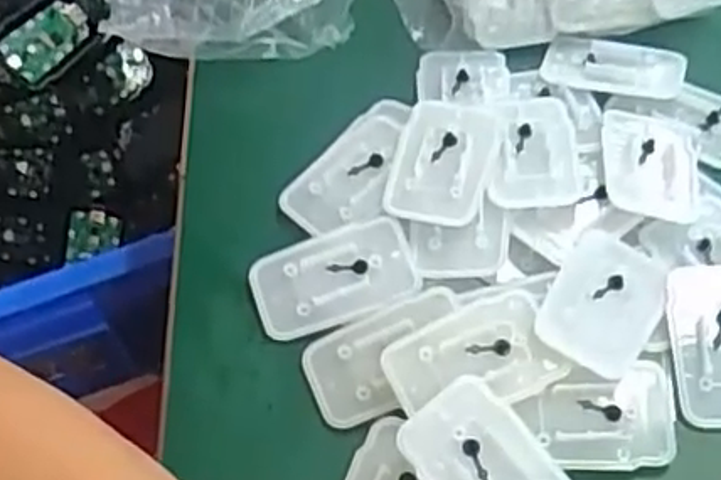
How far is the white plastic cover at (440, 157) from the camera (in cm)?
44.9
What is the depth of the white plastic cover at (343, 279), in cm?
42.7
